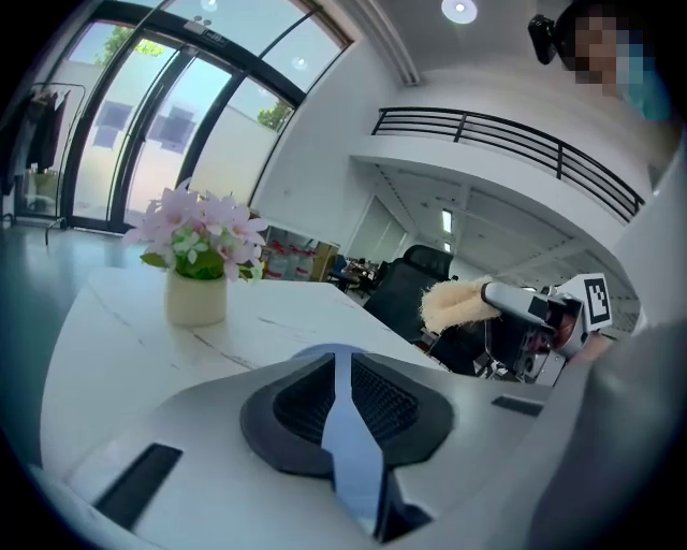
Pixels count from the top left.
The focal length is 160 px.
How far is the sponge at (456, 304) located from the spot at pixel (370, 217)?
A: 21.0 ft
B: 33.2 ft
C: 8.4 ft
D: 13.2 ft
D
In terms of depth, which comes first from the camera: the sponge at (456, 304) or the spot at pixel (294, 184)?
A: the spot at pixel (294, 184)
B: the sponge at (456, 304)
B
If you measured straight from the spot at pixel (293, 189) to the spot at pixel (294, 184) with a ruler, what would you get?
0.3 ft
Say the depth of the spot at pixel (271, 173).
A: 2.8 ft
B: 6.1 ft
B
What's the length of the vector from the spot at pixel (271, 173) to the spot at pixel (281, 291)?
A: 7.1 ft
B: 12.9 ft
A
